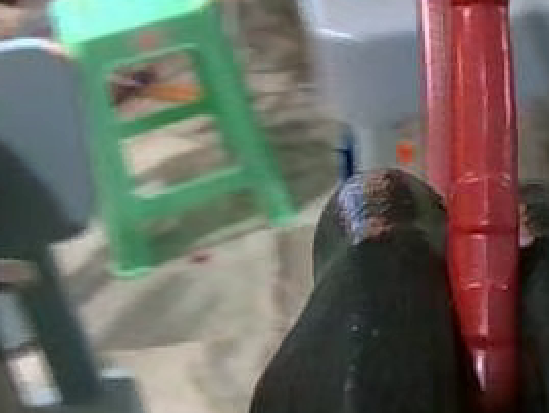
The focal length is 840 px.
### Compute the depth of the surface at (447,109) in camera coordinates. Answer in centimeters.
7.9 centimeters

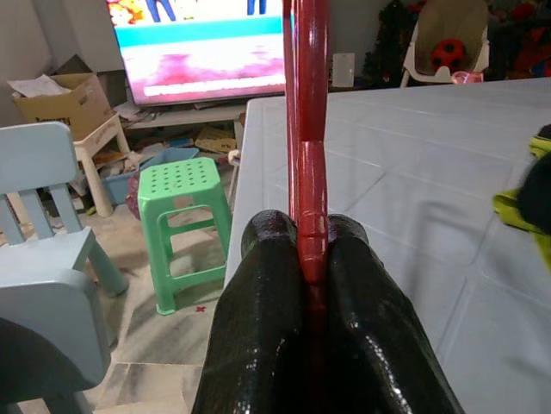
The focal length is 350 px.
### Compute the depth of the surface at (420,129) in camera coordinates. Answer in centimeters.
50.3 centimeters

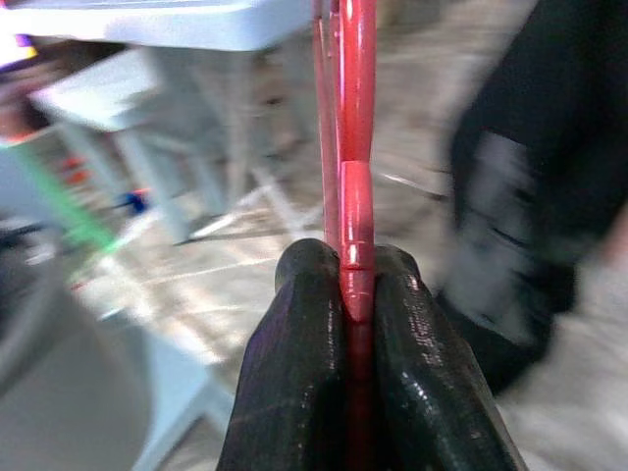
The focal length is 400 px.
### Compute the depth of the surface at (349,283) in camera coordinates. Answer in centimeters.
7.1 centimeters

